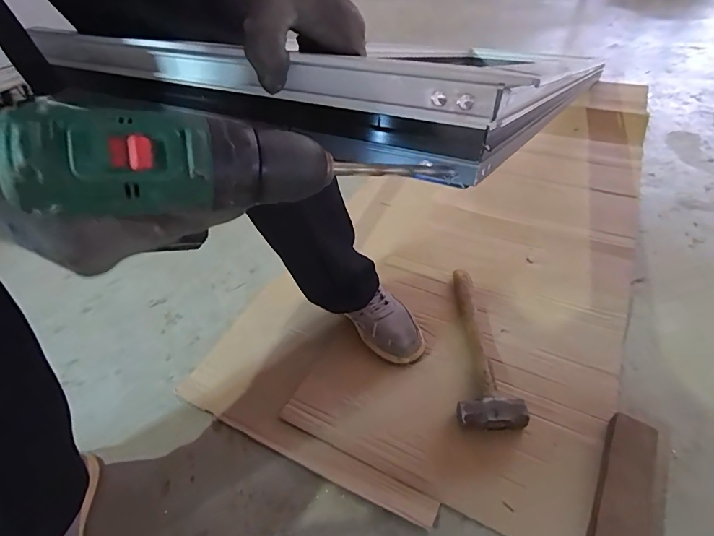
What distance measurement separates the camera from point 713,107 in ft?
4.785

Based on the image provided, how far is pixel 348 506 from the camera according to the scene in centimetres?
60.5

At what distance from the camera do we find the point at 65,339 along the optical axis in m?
0.825

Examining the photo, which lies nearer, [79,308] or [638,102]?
[79,308]

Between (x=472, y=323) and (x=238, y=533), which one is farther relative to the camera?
(x=472, y=323)

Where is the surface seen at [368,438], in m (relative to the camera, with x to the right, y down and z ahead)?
(0.019, 0.274, 0.671)

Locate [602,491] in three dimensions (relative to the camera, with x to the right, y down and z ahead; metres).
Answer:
(0.341, 0.310, 0.581)

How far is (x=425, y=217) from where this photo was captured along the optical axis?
43.95 inches

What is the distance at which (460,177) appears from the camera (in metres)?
0.297

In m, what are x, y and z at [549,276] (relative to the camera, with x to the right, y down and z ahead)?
(0.419, 0.018, 0.913)

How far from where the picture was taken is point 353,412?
27.95 inches

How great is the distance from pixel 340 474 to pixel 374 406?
123 millimetres

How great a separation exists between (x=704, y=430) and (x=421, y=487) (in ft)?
1.489

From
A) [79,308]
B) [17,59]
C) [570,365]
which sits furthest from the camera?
[79,308]

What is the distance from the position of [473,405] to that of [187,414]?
0.489m

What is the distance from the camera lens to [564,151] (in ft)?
4.271

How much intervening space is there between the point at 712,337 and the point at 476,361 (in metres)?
0.462

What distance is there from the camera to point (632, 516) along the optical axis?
54.7 centimetres

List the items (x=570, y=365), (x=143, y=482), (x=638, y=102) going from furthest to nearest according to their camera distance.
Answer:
1. (x=638, y=102)
2. (x=570, y=365)
3. (x=143, y=482)

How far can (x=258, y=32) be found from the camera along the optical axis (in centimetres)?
28.2

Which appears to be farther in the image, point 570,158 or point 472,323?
point 570,158

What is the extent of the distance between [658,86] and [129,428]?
6.852 feet

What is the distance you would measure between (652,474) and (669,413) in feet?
0.453
